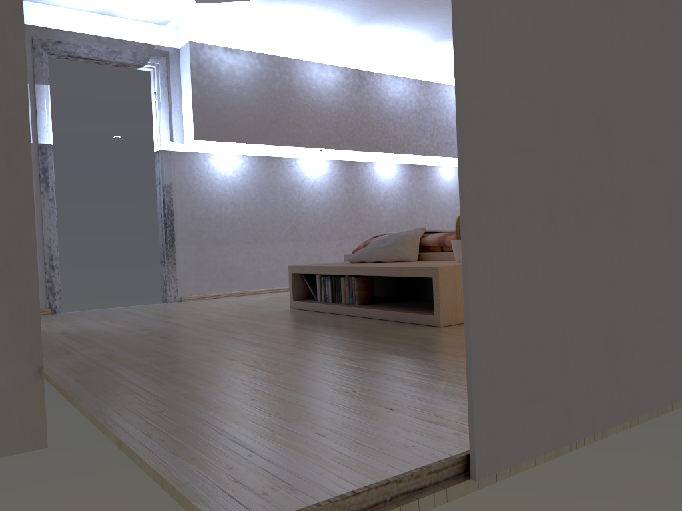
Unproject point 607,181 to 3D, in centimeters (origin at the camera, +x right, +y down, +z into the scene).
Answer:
(60, -17, 134)

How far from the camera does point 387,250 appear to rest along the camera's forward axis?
3.97 m

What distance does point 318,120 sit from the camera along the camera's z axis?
5703 millimetres

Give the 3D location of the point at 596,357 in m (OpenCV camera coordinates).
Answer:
(0.56, 0.23, 1.30)

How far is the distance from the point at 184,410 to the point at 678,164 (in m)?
1.48

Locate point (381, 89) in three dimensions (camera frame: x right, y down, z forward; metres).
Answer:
(0.42, -1.73, 6.16)

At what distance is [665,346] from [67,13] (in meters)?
4.80

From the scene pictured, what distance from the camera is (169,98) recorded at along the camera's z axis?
16.7 feet

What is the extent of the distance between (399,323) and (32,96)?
10.9ft

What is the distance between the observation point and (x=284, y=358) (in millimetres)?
2343

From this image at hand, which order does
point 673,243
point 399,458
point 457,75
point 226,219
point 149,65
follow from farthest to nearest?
1. point 226,219
2. point 149,65
3. point 673,243
4. point 399,458
5. point 457,75

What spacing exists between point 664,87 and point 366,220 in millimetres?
4858

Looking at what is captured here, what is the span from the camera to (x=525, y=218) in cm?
117

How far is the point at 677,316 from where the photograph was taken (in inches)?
59.8

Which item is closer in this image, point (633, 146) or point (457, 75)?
point (457, 75)

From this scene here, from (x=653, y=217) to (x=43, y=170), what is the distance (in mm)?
4341

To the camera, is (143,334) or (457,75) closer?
(457,75)

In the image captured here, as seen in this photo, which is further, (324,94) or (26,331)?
(324,94)

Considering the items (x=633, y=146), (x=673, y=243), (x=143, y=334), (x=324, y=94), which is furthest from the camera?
(x=324, y=94)

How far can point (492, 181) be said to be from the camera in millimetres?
1111

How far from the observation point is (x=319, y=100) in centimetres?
571

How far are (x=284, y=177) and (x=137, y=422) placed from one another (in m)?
4.35

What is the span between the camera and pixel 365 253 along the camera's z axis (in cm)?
402
